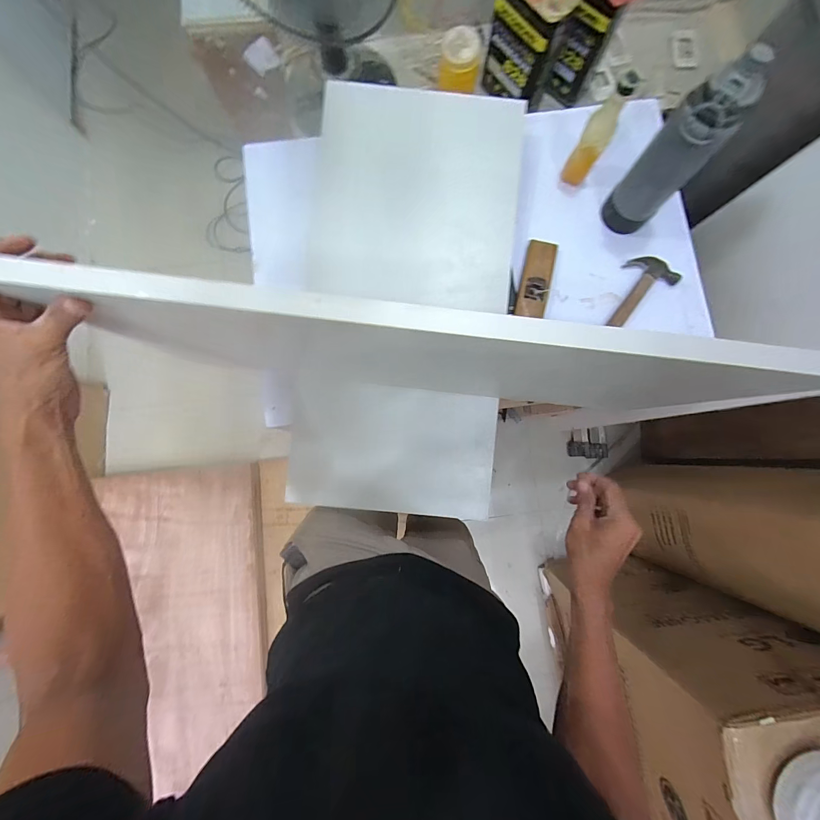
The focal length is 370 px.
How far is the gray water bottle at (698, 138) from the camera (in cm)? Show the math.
Opposite edges: (772, 48), (607, 228)
Physical size ≈ 40.0 cm
Size in pixels = √((772 − 607)² + (228 − 48)²) = 244 px
Distance from the camera = focal length × physical size / size in pixels = 370 × 40.0 / 244 = 60.7 cm
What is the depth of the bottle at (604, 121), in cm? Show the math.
Opposite edges: (633, 69), (568, 186)
Physical size ≈ 23.5 cm
Size in pixels = √((633 − 568)² + (186 − 69)²) = 134 px
Distance from the camera = focal length × physical size / size in pixels = 370 × 23.5 / 134 = 64.9 cm
